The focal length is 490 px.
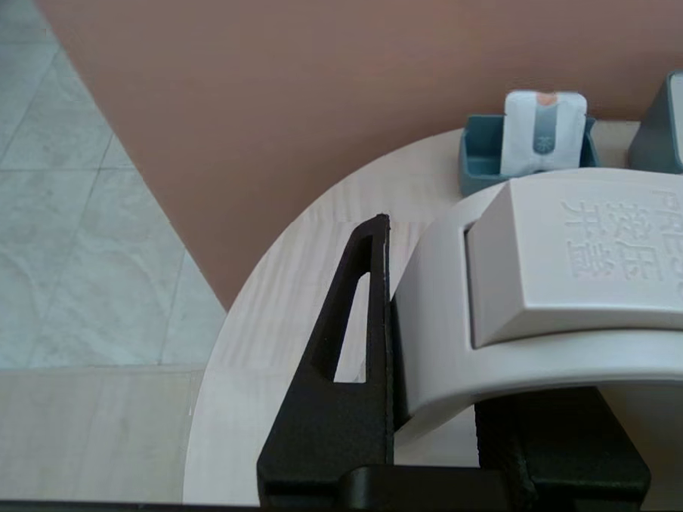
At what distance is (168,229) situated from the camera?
1.405 m

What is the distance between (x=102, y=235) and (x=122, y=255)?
0.315ft

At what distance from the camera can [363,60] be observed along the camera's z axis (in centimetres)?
45.2

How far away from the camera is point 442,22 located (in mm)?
412

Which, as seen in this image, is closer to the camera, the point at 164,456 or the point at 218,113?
the point at 218,113

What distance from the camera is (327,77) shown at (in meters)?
0.473

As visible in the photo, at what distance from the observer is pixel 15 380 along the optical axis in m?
1.196

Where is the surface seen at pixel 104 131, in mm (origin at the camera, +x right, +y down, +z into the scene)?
(-750, -396, 1636)

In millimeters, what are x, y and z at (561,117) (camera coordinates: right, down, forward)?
(191, -120, 411)

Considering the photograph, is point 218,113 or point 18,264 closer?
point 218,113

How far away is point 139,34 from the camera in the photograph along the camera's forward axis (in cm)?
44.9

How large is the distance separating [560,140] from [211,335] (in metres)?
1.004

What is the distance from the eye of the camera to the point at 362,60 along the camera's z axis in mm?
454

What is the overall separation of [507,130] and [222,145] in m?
0.310

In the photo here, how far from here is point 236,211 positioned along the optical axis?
2.179ft

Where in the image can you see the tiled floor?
(14, 206)

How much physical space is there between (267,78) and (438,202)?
20.3 cm

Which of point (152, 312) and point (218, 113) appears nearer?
point (218, 113)
